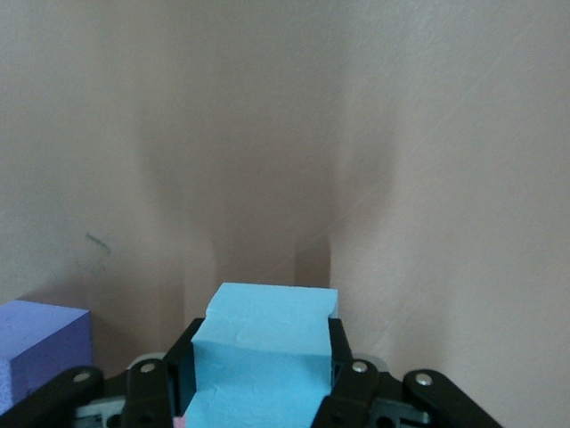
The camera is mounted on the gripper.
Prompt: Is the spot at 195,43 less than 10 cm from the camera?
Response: No

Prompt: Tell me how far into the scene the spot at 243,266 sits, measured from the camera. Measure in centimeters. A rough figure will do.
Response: 21 cm

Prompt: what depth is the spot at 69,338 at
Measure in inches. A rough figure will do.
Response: 9 in

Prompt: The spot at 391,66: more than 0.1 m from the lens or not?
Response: Yes

